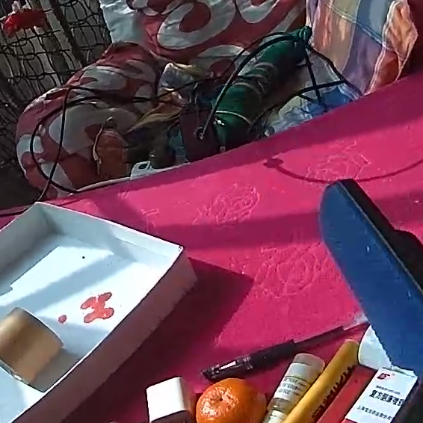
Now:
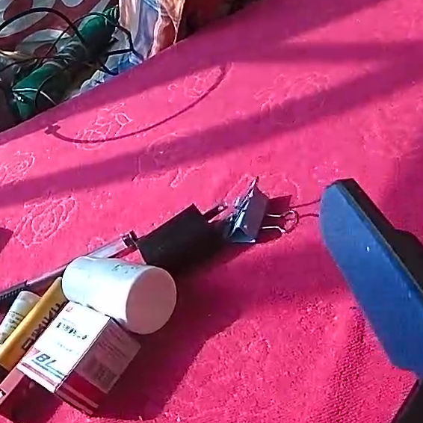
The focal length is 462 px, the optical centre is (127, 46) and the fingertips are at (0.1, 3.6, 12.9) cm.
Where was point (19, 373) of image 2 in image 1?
out of view
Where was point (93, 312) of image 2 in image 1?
[410, 379]
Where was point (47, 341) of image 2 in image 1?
[362, 412]
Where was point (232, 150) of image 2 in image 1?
out of view
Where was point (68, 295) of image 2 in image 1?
[365, 360]
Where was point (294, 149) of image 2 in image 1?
out of view
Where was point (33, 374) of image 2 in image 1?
out of view
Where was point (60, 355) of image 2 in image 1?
out of view
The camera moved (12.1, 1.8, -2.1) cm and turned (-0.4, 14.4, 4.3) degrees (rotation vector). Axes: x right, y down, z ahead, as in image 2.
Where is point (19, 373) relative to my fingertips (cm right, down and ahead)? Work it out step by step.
Match in image 1: out of view, so can't triangulate
Depth ≈ 19.0 cm
Right of the camera ≈ -5.6 cm
Down from the camera ≈ 17.0 cm
Offset = (right, down, depth) - fingertips = (-5.6, 17.0, 19.0) - (0.1, 3.6, 12.9) = (-5.7, 13.4, 6.1) cm
If I closed now, would that point be between the fingertips? no
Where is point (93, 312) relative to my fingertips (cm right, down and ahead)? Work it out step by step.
Match in image 1: (410, 379)
Lens distortion: too large to triangulate
Depth ≈ 19.3 cm
Right of the camera ≈ -1.6 cm
Down from the camera ≈ 12.7 cm
Offset = (right, down, depth) - fingertips = (-1.6, 12.7, 19.3) - (0.1, 3.6, 12.9) = (-1.7, 9.1, 6.4) cm
If I closed now, would that point be between the fingertips? no
